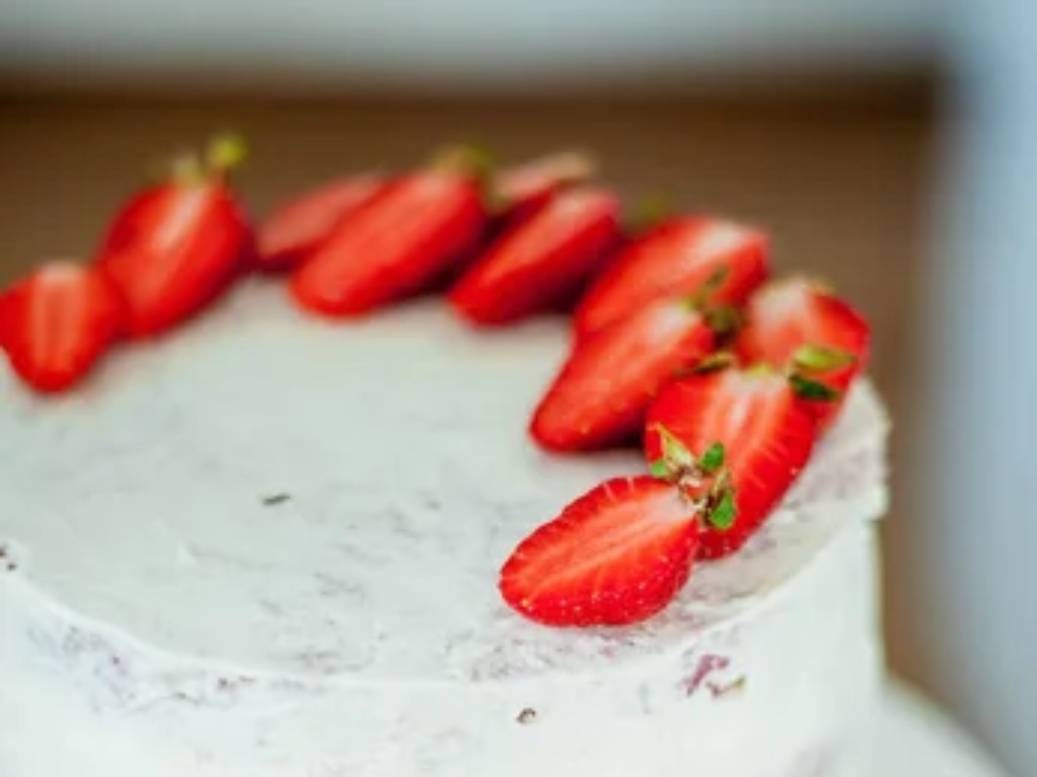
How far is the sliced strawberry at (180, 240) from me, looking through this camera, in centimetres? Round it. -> Its depth is about 57 cm.
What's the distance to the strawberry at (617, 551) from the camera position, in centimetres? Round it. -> Its depth is about 48 cm.
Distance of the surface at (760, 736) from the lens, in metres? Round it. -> Looks like 0.50 m.
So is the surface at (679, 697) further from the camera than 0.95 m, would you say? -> no
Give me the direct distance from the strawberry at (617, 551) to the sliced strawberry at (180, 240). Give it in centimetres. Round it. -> My estimate is 14 cm.
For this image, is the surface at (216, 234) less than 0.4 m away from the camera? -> no
